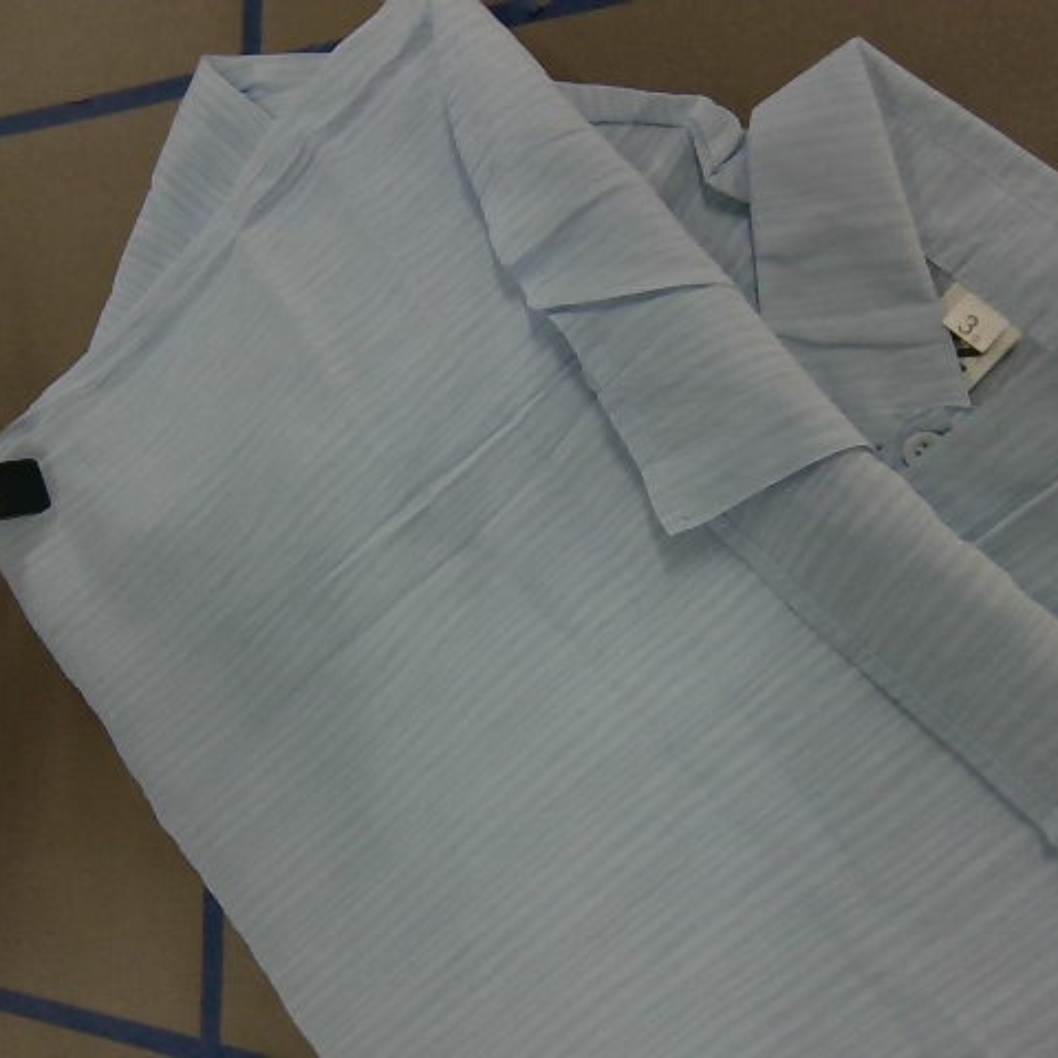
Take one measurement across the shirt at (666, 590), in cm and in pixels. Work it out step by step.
Physical span ≈ 30.0 cm
Opposite edges: (232, 919), (906, 410)
Span in the image = √((906 − 232)² + (919 − 410)²) = 845 px
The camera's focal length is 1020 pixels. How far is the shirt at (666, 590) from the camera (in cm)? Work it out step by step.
Distance from the camera = focal length × physical span / span in the image = 1020 × 30.0 / 845 = 36.2 cm
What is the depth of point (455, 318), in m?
0.369
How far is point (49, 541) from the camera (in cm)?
43.2
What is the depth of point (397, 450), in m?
0.375
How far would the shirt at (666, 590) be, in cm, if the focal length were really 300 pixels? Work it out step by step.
Distance from the camera = focal length × physical span / span in the image = 300 × 30.0 / 845 = 10.7 cm
